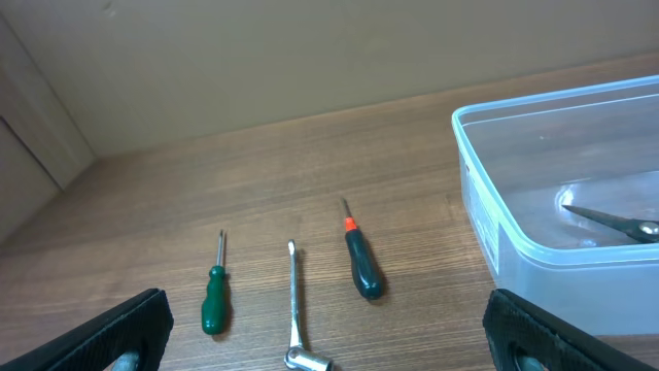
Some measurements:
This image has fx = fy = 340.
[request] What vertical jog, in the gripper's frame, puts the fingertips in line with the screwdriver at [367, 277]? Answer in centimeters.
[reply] down: 11.7
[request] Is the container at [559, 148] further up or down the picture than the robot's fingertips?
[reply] up
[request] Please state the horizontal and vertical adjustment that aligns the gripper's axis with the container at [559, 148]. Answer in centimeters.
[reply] right: 21.7, down: 3.4
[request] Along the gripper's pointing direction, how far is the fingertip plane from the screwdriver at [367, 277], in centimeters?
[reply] 14.5
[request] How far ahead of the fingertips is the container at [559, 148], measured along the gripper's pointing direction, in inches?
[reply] 8.9
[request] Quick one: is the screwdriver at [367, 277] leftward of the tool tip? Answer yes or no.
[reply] no
